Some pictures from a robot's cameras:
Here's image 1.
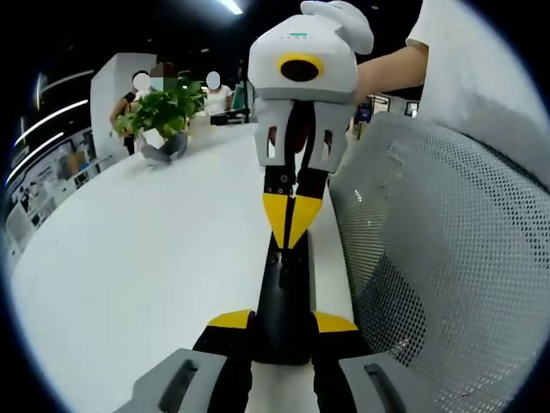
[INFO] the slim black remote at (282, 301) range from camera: 0.121 m.
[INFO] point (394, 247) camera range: 0.146 m.
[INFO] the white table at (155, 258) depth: 0.167 m.
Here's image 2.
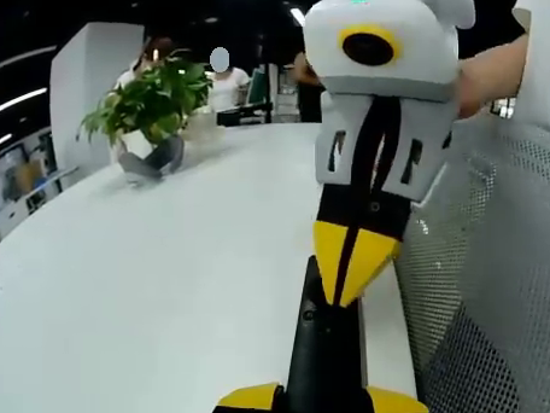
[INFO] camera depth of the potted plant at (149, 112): 0.552 m.
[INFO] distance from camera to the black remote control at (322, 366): 0.105 m.
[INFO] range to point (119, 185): 0.586 m.
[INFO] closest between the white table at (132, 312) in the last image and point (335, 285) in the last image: Point (335, 285) in the last image.
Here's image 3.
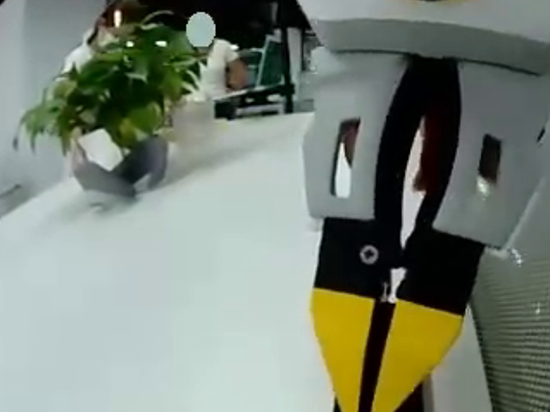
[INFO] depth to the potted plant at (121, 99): 0.583 m.
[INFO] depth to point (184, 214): 0.435 m.
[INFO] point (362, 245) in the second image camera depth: 0.124 m.
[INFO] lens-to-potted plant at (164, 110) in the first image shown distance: 0.415 m.
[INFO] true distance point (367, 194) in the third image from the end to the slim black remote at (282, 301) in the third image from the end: 0.167 m.
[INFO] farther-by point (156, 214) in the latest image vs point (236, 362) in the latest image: 0.277 m.
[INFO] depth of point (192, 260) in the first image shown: 0.169 m.
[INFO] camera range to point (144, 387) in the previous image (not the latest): 0.115 m.
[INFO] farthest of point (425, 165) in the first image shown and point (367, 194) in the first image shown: Point (367, 194) in the first image shown.
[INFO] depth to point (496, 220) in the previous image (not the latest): 0.127 m.
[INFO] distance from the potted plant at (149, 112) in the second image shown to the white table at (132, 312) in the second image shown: 0.529 m.
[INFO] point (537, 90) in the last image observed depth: 0.085 m.
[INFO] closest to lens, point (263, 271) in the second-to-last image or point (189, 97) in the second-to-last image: Point (263, 271) in the second-to-last image.
